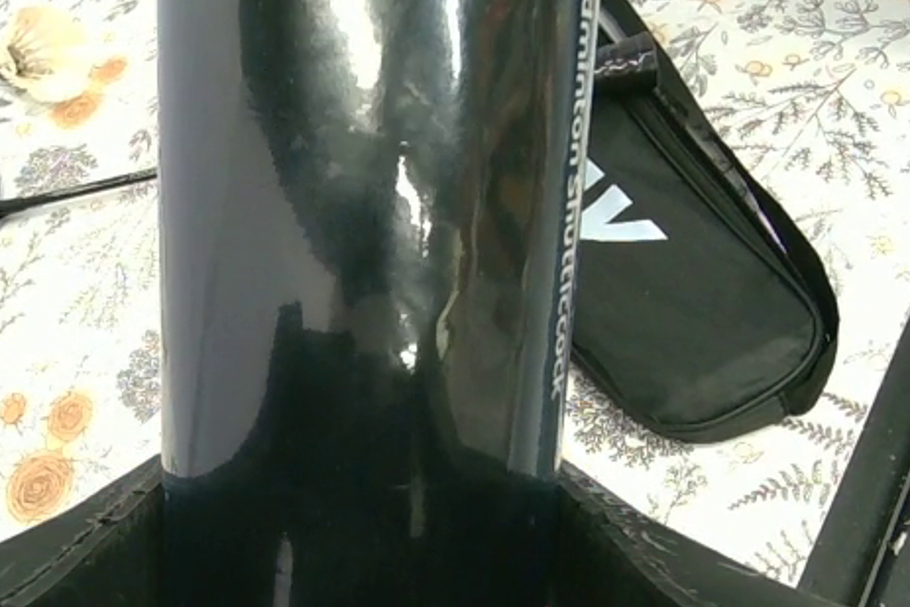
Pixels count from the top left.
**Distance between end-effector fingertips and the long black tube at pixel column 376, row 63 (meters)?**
Distance is 0.08 m.

